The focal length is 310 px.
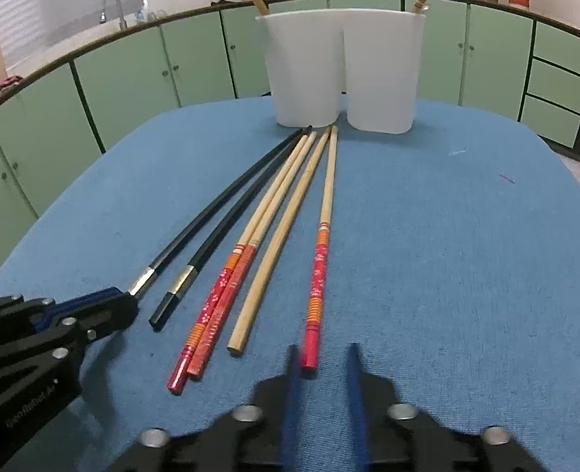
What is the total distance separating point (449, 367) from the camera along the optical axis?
0.108m

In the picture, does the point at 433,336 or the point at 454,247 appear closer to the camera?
the point at 433,336

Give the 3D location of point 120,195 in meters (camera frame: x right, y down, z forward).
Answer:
(-0.170, -0.045, 0.274)

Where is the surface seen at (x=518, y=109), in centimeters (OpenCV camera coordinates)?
(123.5, -76.7, 126.8)

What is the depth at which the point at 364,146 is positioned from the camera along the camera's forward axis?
0.263m

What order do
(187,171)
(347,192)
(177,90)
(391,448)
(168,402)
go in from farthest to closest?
(177,90) → (187,171) → (347,192) → (168,402) → (391,448)

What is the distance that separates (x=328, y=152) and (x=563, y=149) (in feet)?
6.032

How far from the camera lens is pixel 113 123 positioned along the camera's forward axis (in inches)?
48.00

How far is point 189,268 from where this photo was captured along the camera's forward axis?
0.173 meters

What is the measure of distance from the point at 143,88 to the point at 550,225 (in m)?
1.617

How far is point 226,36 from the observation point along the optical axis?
5.186ft

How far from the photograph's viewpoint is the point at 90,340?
0.123m

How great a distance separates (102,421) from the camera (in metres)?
0.110

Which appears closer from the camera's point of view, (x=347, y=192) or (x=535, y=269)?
(x=535, y=269)

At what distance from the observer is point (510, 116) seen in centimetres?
132.9

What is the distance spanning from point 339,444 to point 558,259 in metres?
0.170

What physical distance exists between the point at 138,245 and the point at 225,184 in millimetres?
84

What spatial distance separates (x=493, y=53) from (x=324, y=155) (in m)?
1.664

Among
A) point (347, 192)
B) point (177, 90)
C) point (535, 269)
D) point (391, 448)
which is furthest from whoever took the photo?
point (177, 90)

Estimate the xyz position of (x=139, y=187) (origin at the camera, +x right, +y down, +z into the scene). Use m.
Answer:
(-0.149, -0.051, 0.276)

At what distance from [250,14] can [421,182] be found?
2075 millimetres

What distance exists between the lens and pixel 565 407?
0.253 feet

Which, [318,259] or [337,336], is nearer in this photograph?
[337,336]
